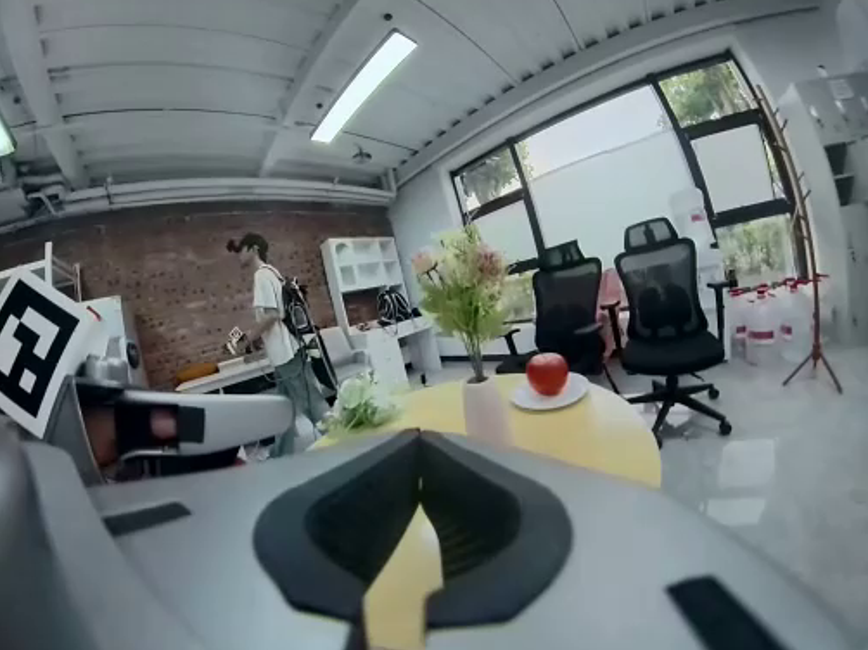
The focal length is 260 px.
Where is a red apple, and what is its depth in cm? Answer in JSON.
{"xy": [548, 370], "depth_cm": 44.4}
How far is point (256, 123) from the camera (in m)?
1.840
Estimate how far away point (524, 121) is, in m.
2.446
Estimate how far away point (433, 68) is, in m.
1.822
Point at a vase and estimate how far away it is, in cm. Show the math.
Pixel: (483, 401)
Opposite edges: (464, 414), (507, 410)
Size in pixels = sqrt((507 - 464)**2 + (414 - 410)**2) = 43 px
True size ~ 5.2 cm
Distance from the camera = focal length * true size / size in pixels = 260 * 5.2 / 43 = 31.4 cm
